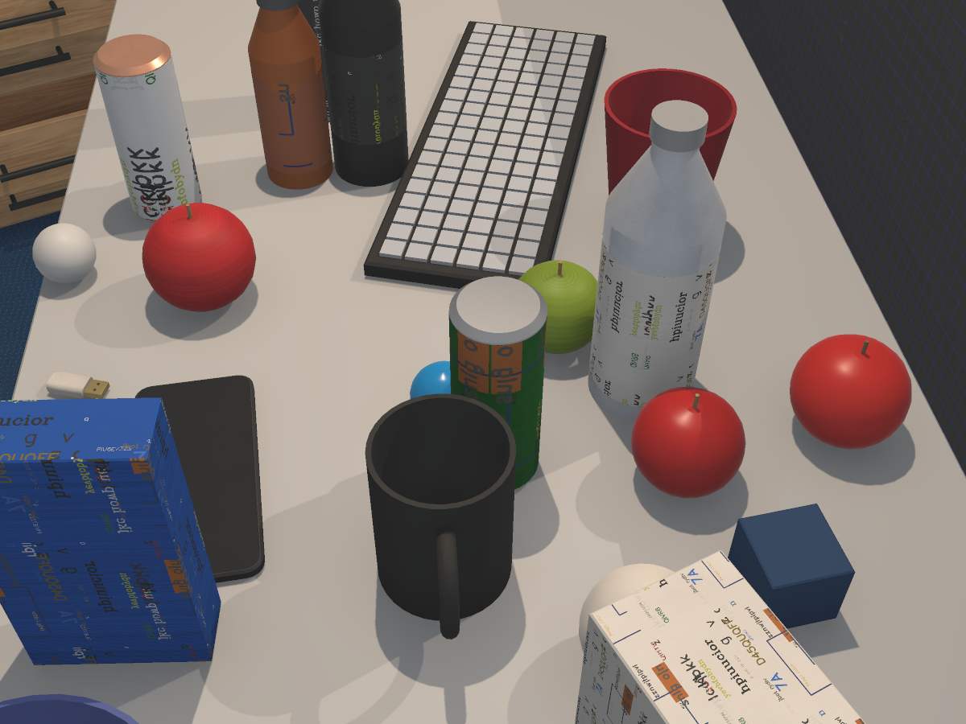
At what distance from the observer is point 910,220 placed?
35.51 inches

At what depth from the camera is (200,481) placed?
0.679 meters

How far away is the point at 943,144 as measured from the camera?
840mm

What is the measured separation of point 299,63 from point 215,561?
37.7cm

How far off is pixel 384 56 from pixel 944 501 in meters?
0.487

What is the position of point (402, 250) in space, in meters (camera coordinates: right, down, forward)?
(-0.058, -0.081, 0.818)

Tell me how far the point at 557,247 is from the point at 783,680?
19.41 inches

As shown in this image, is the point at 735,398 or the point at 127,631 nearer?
the point at 127,631

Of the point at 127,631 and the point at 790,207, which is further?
the point at 790,207

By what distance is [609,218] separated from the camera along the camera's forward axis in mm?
639

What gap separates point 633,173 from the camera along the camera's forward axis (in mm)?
627

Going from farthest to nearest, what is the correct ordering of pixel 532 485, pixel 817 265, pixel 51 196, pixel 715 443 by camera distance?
pixel 51 196 > pixel 817 265 > pixel 532 485 > pixel 715 443

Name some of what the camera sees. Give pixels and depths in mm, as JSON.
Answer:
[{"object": "mug", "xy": [442, 471], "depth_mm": 646}, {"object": "box", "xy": [101, 536], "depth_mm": 522}]

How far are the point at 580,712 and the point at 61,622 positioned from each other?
0.899 feet

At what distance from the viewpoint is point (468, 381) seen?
0.618 meters

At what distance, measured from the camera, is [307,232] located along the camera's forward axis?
85.9 cm

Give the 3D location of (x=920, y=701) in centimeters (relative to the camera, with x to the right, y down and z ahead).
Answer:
(22.8, 17.7, 58.9)

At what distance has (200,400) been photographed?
0.726 metres
